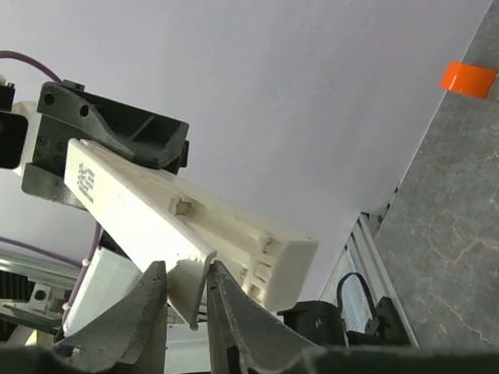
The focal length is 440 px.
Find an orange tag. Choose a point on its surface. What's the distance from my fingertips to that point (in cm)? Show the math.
Where the fingertips would meet: at (187, 267), depth ≈ 15.0 cm
Orange tag: at (468, 78), depth ≈ 49.2 cm
Ahead = object depth - fingertip depth = 49.2 - 15.0 = 34.2 cm
Right of the fingertips ≈ 31.8 cm
Down from the fingertips ≈ -17.8 cm
Distance = sqrt(ahead^2 + right^2 + down^2) = sqrt(34.2^2 + 31.8^2 + (-17.8)^2) = 50.0 cm
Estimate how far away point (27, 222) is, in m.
0.879
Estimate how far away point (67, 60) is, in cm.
70.8
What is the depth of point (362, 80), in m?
0.668
